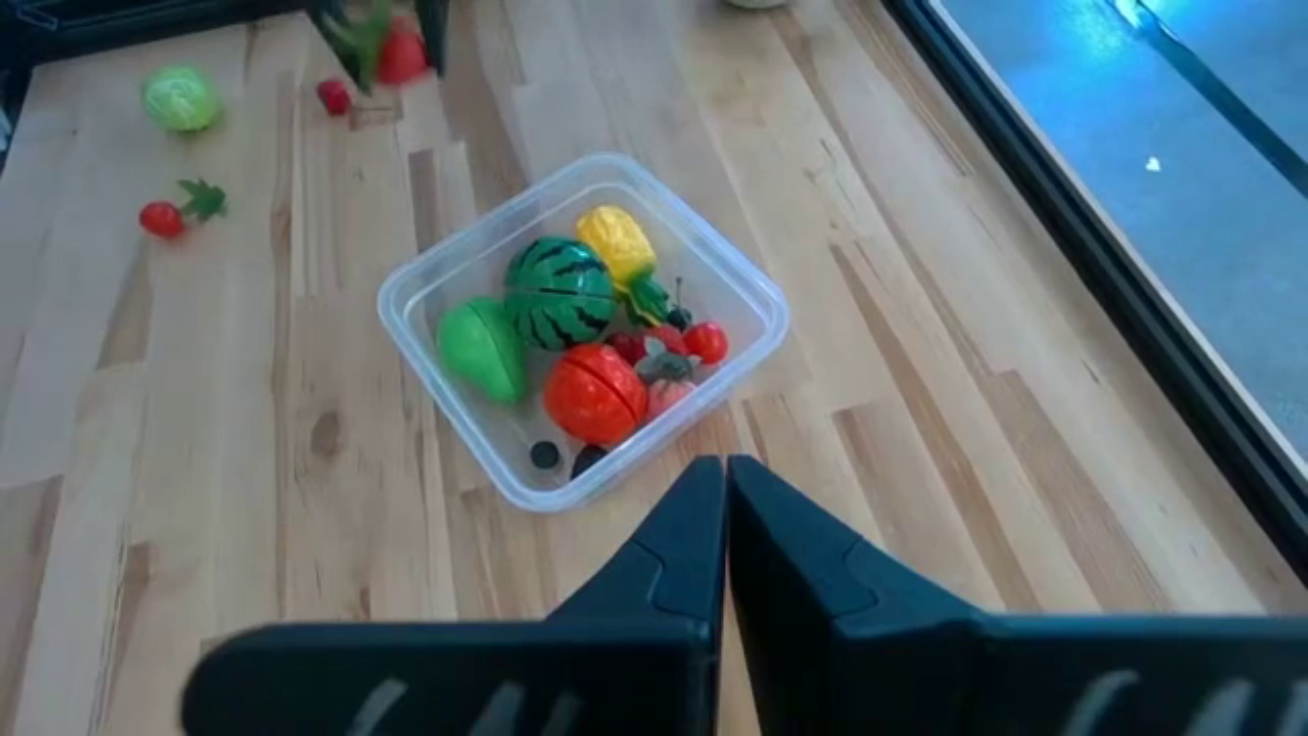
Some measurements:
Operator: What is the position of the striped green melon expressed in the camera frame? Axes: x right, y up, z backward. Answer in centimetres.
Robot: (-5.5, 3.5, -36.2)
Operator: Can you work out the 3D position of the green ball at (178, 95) relative to the camera? Please use x right, y up, z backward and give the numbers in centimetres.
Robot: (-35.8, 20.4, -48.9)
